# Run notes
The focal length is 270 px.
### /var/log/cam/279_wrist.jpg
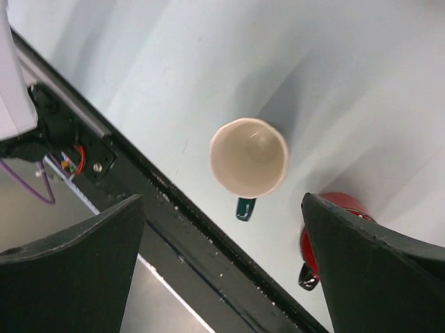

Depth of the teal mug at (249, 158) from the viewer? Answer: 37.4 cm
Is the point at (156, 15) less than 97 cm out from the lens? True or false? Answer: True
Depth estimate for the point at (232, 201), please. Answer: 40.5 cm
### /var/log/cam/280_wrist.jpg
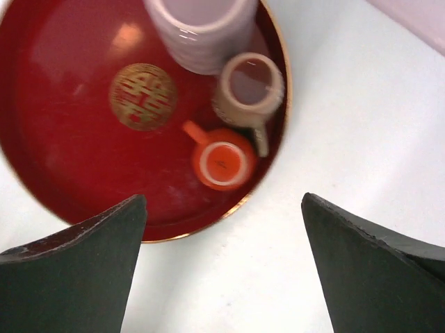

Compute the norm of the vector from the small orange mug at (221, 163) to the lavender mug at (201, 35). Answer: 10.1 cm
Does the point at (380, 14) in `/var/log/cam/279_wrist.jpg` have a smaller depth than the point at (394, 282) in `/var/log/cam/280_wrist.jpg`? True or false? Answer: False
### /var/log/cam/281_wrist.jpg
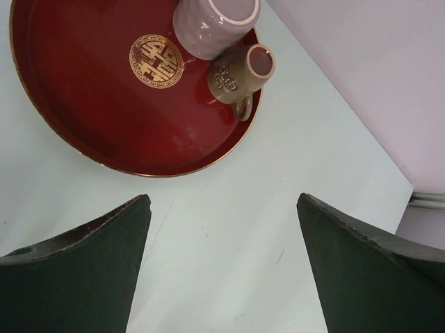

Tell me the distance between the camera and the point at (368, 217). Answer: 53.4 cm
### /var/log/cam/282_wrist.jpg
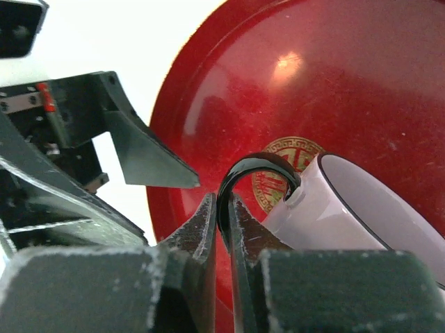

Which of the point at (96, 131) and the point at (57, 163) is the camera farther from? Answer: The point at (96, 131)
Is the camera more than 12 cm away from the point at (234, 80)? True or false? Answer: True
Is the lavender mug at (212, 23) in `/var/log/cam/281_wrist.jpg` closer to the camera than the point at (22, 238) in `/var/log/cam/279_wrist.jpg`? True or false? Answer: True
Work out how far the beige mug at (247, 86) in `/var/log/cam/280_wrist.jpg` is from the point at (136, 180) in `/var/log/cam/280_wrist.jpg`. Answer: 16.3 cm
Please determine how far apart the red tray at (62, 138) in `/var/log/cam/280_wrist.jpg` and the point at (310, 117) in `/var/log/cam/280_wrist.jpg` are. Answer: 26.6 cm
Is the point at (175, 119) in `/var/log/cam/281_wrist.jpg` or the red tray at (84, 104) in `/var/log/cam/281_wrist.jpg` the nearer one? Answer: The red tray at (84, 104) in `/var/log/cam/281_wrist.jpg`
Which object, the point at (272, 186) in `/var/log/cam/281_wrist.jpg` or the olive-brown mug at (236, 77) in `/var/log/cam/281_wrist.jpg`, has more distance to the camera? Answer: The point at (272, 186) in `/var/log/cam/281_wrist.jpg`
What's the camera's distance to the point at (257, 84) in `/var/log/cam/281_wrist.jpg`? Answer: 32.7 cm
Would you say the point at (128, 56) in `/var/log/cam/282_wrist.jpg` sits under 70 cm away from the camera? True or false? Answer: True
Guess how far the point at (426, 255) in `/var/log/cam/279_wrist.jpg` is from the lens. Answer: 6.1 cm
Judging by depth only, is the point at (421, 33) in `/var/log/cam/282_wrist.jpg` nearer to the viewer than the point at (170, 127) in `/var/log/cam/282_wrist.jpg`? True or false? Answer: True
